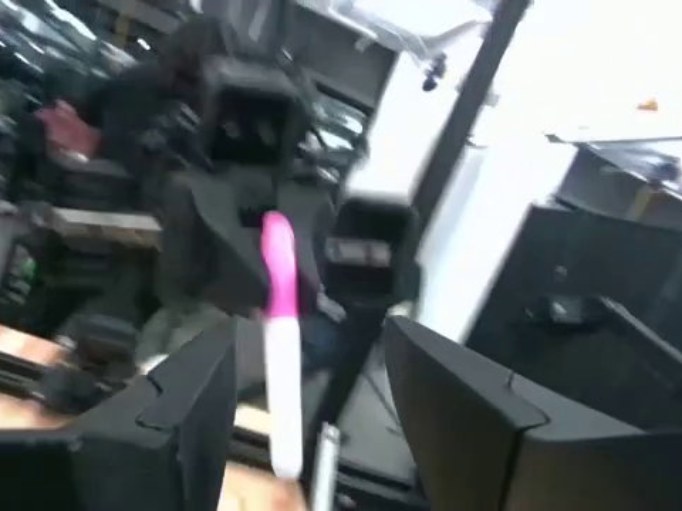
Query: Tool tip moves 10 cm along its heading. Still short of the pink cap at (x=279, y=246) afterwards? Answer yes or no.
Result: No.
